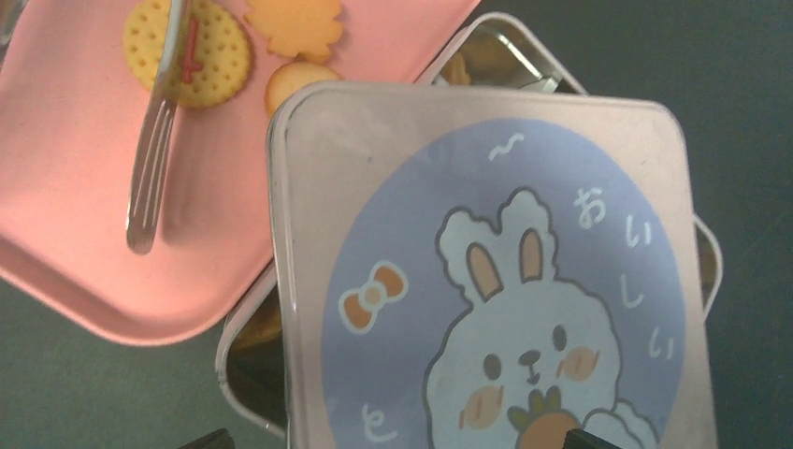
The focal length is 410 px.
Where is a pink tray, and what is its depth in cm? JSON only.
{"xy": [147, 299], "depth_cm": 16.1}
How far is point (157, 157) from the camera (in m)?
0.15
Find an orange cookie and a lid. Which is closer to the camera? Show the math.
Orange cookie: at (298, 25), depth ~ 17.7 cm
Lid: at (483, 215), depth ~ 14.7 cm
Depths: 14.7 < 17.7
Answer: lid
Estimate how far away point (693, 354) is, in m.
0.18
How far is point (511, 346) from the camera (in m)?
0.15
